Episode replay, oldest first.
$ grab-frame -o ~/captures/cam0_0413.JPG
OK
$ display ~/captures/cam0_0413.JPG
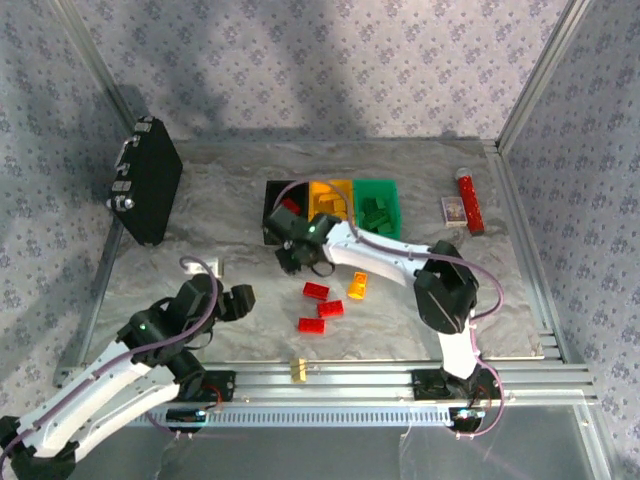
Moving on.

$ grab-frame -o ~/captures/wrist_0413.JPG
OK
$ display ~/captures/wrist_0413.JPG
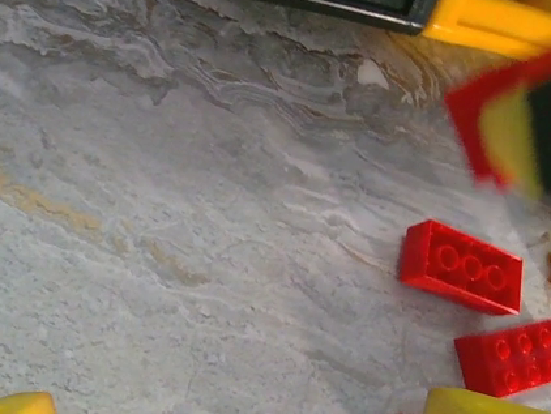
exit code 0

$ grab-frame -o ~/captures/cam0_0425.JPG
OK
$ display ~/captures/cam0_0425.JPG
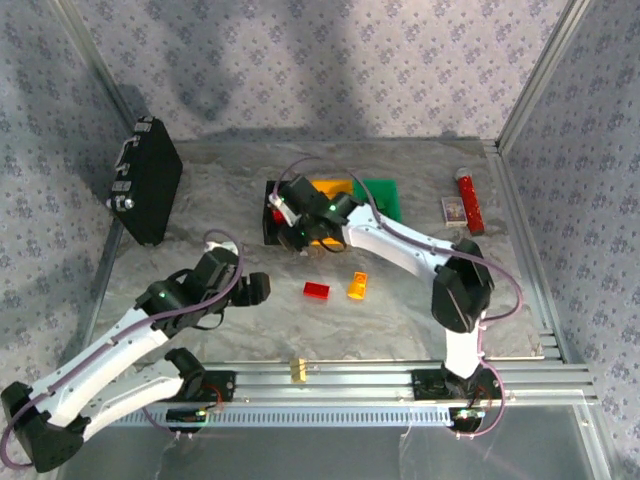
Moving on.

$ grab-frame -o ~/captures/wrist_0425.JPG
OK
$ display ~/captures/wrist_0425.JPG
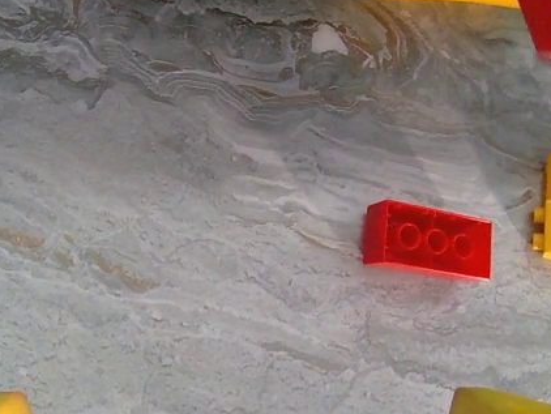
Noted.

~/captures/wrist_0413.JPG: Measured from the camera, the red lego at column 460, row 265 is 0.265 metres away.
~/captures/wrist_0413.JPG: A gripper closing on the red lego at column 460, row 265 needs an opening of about 0.035 metres.
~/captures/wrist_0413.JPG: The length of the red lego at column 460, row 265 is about 0.068 metres.
